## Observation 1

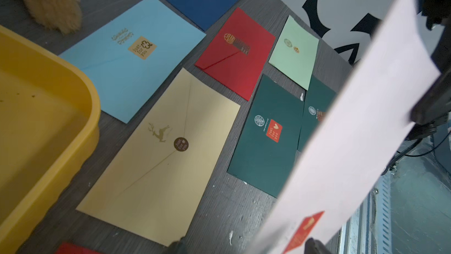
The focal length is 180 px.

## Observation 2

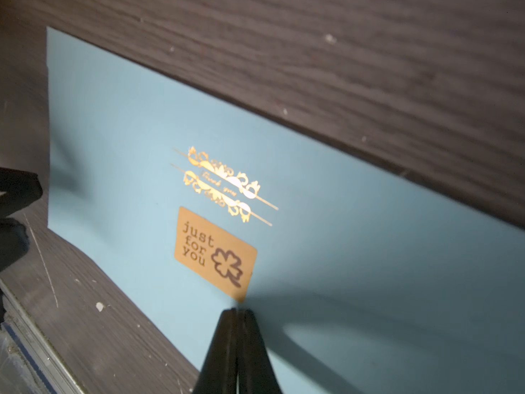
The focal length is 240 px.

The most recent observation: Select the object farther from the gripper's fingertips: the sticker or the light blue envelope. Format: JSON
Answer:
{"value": "light blue envelope"}
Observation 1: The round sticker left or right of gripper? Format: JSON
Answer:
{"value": "left"}
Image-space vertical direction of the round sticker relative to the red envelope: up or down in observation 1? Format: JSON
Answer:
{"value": "down"}
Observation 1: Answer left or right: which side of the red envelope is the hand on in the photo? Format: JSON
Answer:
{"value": "right"}
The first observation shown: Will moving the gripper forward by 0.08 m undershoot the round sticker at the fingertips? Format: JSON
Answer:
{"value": true}
